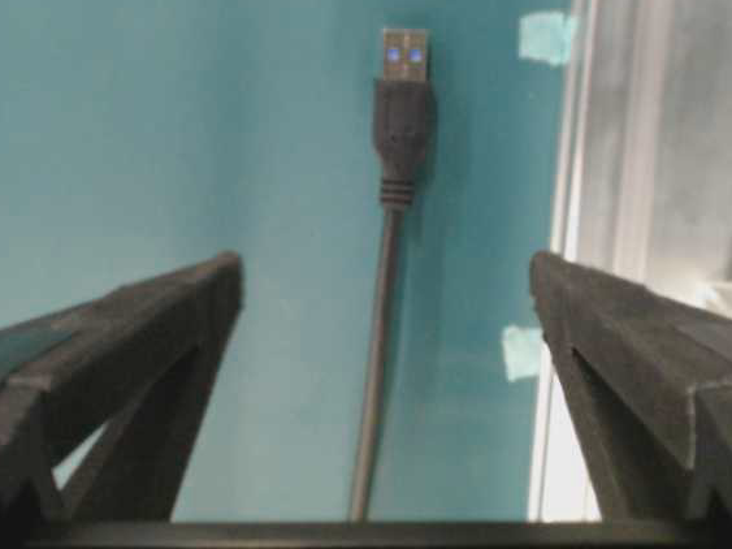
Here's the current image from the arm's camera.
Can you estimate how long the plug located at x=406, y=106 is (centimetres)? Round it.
~5 centimetres

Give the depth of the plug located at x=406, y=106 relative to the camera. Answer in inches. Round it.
~9 inches

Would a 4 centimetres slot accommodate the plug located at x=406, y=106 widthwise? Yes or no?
yes

